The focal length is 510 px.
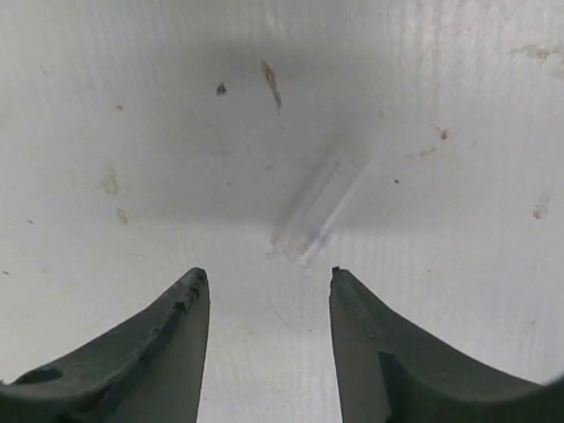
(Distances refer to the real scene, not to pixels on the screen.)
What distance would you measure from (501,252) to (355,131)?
0.220ft

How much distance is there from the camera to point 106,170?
0.590ft

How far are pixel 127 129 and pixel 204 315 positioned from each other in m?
0.07

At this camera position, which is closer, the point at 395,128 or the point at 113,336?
the point at 113,336

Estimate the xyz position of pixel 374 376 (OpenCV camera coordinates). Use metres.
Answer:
(0.015, 0.028, 0.085)

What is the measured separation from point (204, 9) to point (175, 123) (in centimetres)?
3.7

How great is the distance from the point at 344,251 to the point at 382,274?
0.02m

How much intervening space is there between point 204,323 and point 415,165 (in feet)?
0.28

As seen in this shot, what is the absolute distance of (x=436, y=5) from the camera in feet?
0.49

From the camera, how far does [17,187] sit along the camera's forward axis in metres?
0.19

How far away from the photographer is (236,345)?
0.668ft

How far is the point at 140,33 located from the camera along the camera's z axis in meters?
0.16

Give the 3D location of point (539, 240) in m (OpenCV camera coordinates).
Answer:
(0.088, 0.010, 0.175)

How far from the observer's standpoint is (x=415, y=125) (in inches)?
6.46

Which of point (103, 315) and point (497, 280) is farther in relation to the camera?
point (103, 315)

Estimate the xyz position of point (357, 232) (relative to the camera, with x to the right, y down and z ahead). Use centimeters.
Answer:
(2.6, 0.7, 18.0)

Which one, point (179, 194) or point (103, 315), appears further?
point (103, 315)

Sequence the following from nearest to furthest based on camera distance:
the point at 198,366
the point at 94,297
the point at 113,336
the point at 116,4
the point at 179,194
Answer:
1. the point at 113,336
2. the point at 198,366
3. the point at 116,4
4. the point at 179,194
5. the point at 94,297

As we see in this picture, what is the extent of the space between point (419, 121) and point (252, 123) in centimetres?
5.4

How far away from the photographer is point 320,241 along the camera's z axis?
0.600ft

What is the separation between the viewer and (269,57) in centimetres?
16.0

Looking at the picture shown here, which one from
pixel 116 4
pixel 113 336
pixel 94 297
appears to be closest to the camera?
pixel 113 336

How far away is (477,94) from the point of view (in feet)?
0.52
